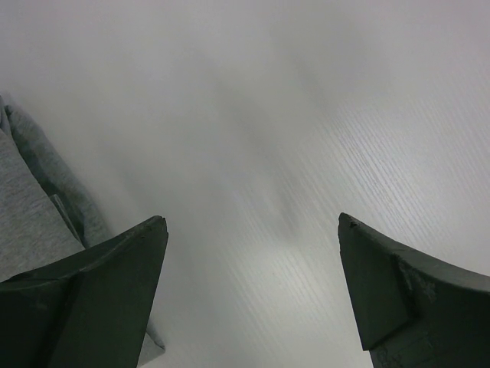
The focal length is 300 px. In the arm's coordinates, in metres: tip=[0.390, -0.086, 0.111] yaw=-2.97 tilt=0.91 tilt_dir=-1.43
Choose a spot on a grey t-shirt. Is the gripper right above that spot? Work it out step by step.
Grey t-shirt: at (31, 218)
Spot straight below the gripper: (249, 213)
Offset right in the picture ~ -0.148 m
Offset up in the picture ~ -0.001 m
Picture right, in the arm's axes = (cos(yaw), sin(yaw)) = (cos(-2.97), sin(-2.97)) = (-0.985, -0.171)
Picture up, in the arm's axes = (-sin(yaw), cos(yaw)) = (0.171, -0.985)
Move = offset right * picture right + offset up * picture up = -0.148 * (-0.985, -0.171) + (-0.001) * (0.171, -0.985) = (0.146, 0.026) m
New position = tip + move = (0.390, -0.086) + (0.146, 0.026) = (0.536, -0.060) m
Distance to move = sqrt(0.146**2 + 0.026**2) = 0.148 m
Lined up (within 0.02 m)? 0.148 >= 0.02, so no
